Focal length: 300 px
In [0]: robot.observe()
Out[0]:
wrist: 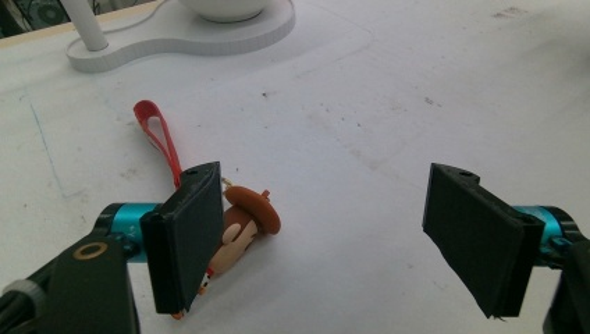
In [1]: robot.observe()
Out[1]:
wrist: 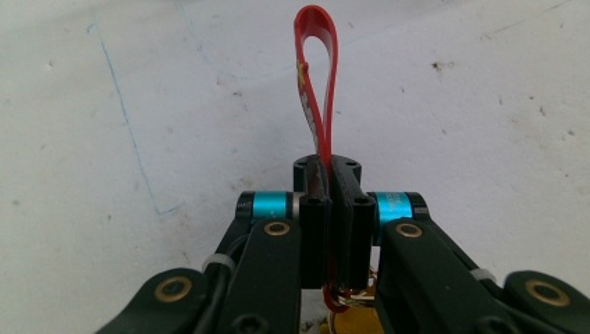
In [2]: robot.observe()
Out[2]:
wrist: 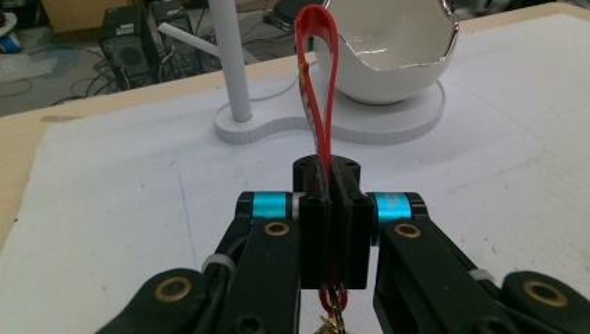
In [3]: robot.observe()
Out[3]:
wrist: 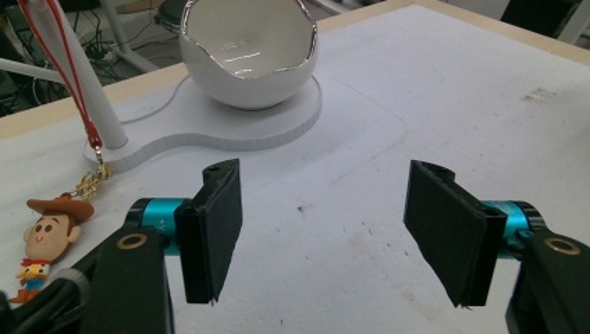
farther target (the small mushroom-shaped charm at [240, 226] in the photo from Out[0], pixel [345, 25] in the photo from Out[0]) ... pixel [345, 25] in the photo from Out[0]
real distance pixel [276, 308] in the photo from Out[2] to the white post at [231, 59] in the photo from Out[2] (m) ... 0.243
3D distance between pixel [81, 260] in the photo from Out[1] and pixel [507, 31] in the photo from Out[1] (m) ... 0.260
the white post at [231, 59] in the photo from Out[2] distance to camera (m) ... 0.257
